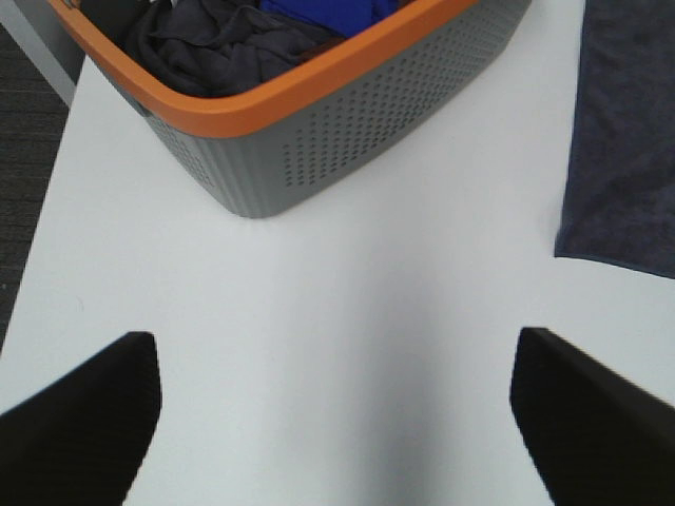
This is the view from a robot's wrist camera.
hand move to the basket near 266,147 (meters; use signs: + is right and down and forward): (-0.040, -0.006, 0.221)
